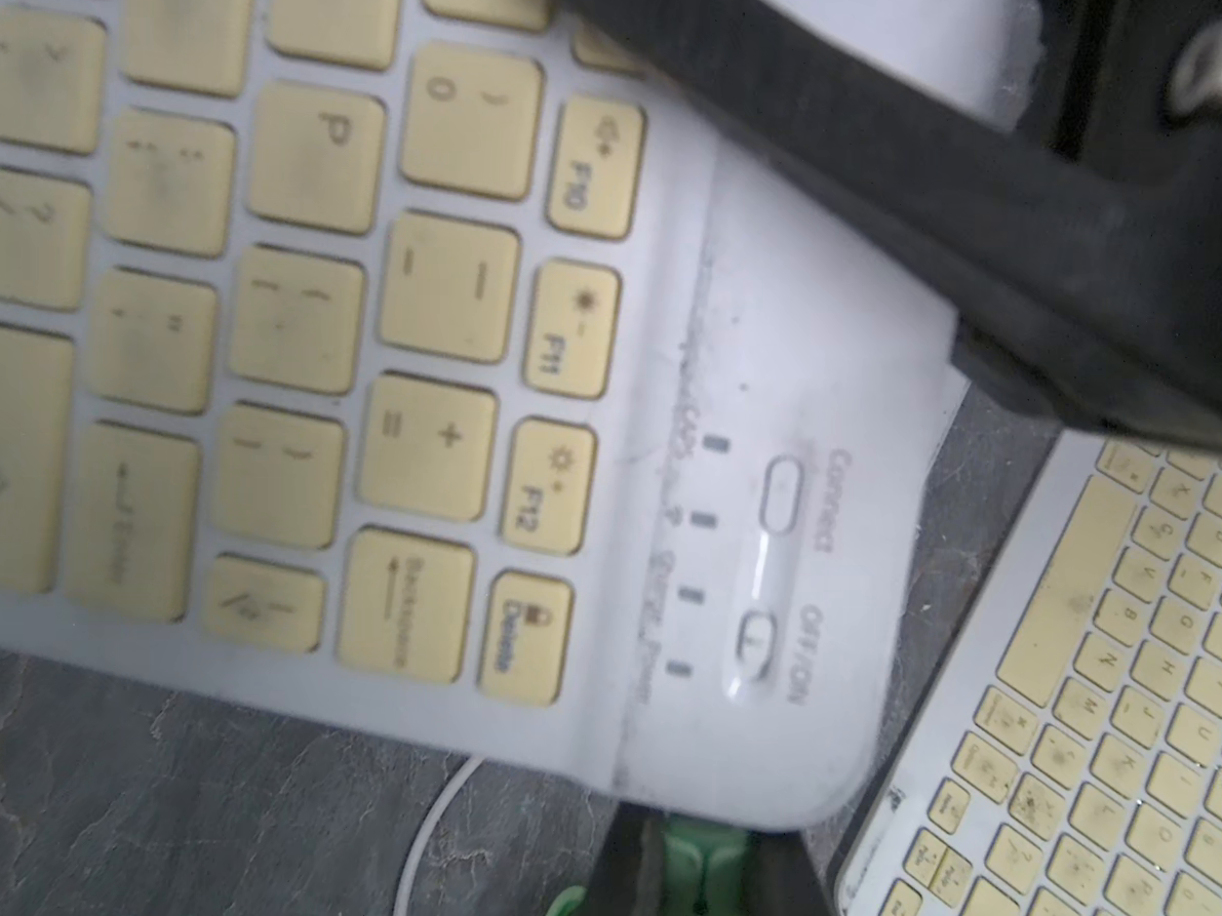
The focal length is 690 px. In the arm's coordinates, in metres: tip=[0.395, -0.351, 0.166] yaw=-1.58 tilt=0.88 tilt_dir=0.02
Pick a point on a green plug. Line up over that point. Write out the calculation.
Green plug: pixel (699, 907)
Where the gripper would land: (706, 799)
Offset right in the image ~ 0.000 m
Offset up in the image ~ -0.009 m
Image right, in the arm's axes = (cos(yaw), sin(yaw)) = (cos(-1.58), sin(-1.58)) = (-0.009, -1.000)
Image up, in the arm's axes = (-sin(yaw), cos(yaw)) = (1.000, -0.009)
Move = offset right * image right + offset up * image up = 0.000 * (-0.009, -1.000) + (-0.009) * (1.000, -0.009) = (-0.009, 0.000) m
New position = tip + move = (0.395, -0.351) + (-0.009, 0.000) = (0.386, -0.351) m
Length of the move = sqrt((-0.009)**2 + 0.000**2) = 0.009 m
Lined up to begin with (within 0.02 m)? 0.009 < 0.02, so yes
